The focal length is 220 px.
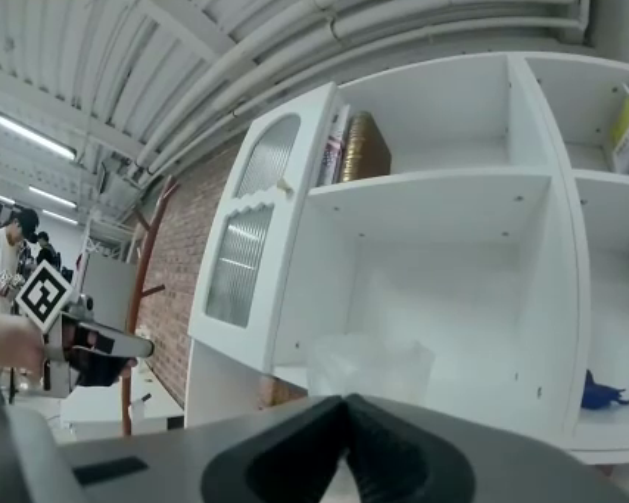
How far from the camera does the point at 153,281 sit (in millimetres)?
1751

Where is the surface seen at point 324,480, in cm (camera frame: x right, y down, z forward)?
(0.2, 10.4, 7.1)

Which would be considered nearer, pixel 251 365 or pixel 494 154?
pixel 251 365

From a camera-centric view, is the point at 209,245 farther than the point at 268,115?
No

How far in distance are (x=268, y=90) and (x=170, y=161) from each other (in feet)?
4.62

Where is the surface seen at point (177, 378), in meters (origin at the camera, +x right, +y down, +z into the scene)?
(-0.834, 0.712, 1.092)

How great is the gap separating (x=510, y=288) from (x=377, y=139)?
0.44m

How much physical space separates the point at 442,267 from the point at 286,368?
386mm

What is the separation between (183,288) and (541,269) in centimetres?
159.9

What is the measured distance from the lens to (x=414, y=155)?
1.881ft

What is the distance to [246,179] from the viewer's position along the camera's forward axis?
55.8 cm

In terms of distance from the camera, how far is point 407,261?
50.0 centimetres

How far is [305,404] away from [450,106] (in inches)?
24.95

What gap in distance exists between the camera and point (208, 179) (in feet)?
5.33

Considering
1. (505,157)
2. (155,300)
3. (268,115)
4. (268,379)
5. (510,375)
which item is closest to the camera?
(510,375)

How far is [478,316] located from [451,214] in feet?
0.72

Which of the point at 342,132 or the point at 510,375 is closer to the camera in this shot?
the point at 510,375

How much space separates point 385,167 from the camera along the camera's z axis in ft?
1.71

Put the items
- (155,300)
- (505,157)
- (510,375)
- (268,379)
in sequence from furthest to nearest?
(155,300)
(268,379)
(505,157)
(510,375)

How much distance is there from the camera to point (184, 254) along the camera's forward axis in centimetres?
144.4

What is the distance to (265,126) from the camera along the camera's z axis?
1.966 feet

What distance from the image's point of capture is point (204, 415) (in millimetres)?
476

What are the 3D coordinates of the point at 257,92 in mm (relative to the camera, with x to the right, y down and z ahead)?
(-390, -1046, 1334)
